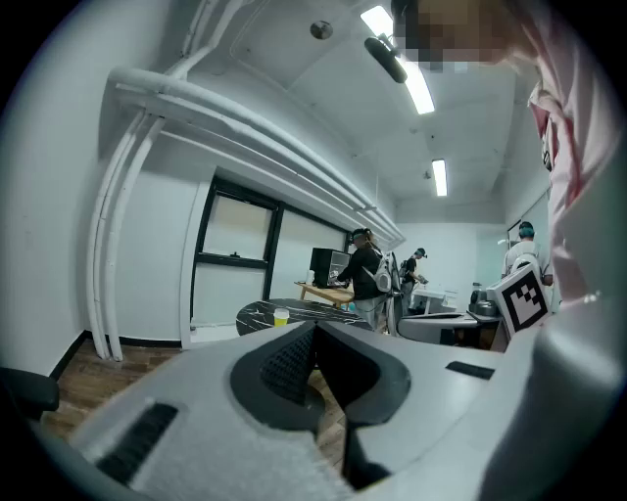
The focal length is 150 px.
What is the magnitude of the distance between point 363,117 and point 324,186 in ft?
4.441

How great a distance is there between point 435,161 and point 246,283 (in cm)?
330.1

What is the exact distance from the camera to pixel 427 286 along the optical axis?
3.022 metres

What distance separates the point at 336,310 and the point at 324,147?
2.251 m

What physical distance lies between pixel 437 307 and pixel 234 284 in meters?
3.649

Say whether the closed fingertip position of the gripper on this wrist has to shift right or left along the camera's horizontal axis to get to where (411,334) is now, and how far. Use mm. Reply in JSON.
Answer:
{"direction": "right", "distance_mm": 118}

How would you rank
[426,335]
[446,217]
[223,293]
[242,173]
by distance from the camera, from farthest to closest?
[446,217], [223,293], [242,173], [426,335]

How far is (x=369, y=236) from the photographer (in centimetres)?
155.3

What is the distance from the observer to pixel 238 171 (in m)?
1.313

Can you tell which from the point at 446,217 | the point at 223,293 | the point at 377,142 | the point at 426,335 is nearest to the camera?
the point at 426,335

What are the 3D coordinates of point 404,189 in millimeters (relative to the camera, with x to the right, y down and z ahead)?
(2484, -1642, 3525)

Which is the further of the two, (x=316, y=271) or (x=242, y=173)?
(x=316, y=271)

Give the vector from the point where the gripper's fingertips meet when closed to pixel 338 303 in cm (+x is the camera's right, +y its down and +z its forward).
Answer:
(24.3, 49.3, 130.3)

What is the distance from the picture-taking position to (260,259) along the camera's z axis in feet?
6.176

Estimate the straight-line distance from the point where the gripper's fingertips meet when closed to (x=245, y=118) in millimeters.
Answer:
1338

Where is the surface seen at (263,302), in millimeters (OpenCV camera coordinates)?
(-354, 380, 981)

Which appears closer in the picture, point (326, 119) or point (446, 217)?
point (326, 119)

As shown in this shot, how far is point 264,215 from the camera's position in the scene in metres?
1.885

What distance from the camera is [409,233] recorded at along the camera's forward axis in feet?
13.113

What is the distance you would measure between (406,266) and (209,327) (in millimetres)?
3390

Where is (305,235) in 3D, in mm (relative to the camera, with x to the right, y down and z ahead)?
(-131, -224, 2372)

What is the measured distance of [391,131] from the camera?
1.866 m

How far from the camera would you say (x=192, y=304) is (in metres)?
1.283

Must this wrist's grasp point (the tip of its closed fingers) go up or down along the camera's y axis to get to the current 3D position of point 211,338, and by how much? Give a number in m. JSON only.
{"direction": "down", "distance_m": 0.860}

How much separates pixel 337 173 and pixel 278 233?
1.059 m

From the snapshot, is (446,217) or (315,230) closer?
(315,230)

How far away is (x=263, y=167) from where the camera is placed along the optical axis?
148.9 centimetres
